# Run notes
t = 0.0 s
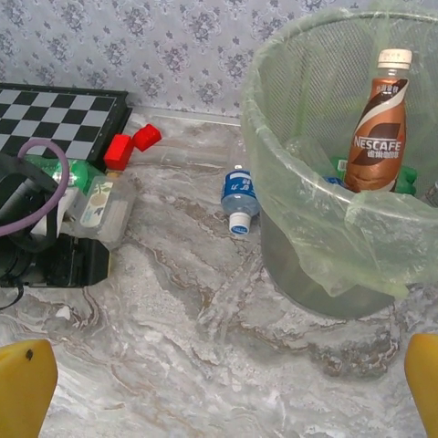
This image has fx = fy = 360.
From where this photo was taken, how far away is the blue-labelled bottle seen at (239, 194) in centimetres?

52.2 cm

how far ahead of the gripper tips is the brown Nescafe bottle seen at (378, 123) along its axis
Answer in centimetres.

31.9 cm

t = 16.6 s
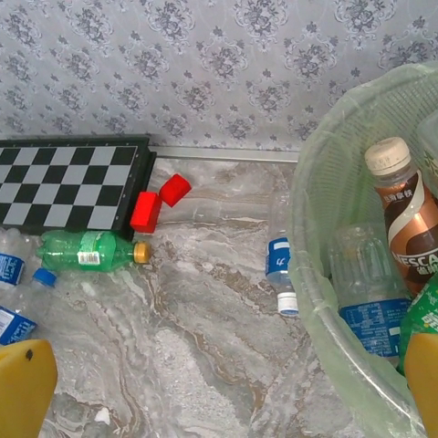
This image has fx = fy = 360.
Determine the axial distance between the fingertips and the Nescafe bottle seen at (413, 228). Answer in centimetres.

18.9 cm

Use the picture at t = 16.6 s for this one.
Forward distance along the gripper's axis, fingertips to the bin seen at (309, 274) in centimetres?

9.8 cm

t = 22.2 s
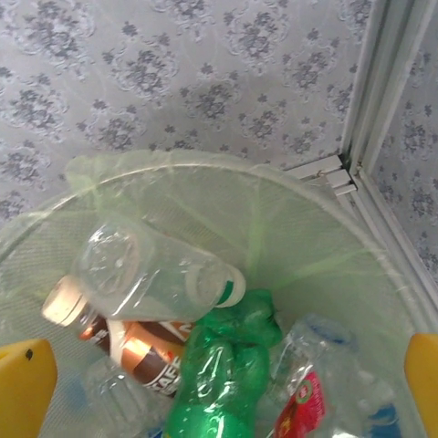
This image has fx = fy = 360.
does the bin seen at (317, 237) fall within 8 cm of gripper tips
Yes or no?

No

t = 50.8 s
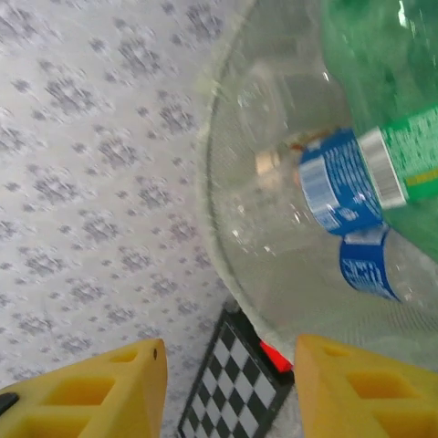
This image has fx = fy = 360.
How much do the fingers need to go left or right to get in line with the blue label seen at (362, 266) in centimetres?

Right by 8.7 cm

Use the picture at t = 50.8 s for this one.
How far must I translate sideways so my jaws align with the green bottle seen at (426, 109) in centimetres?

Right by 7.5 cm

